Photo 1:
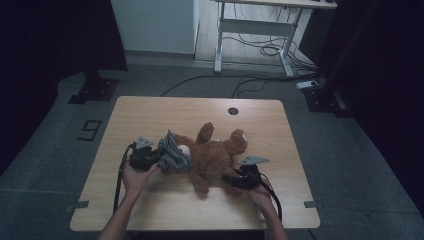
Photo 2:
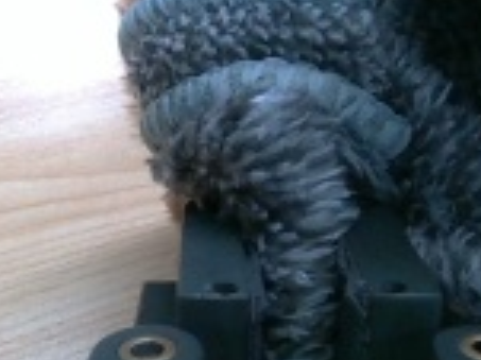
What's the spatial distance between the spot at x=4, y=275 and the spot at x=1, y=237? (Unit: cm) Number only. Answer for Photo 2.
1.2

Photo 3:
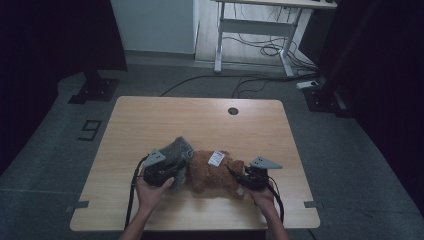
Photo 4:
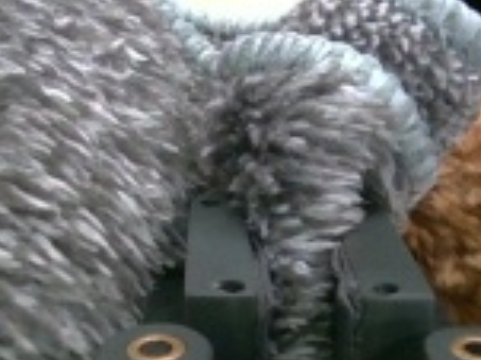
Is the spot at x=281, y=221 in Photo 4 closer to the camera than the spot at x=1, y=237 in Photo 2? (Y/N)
Y

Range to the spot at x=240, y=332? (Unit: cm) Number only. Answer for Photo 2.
8.3

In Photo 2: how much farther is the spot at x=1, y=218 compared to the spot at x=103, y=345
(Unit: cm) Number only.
11.7

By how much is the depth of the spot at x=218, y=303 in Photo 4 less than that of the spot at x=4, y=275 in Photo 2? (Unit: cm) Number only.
10.0

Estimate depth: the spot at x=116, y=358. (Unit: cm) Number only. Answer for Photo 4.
7.3

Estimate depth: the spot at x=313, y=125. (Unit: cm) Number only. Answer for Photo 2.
10.1

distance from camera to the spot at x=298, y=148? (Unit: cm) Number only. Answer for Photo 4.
9.9

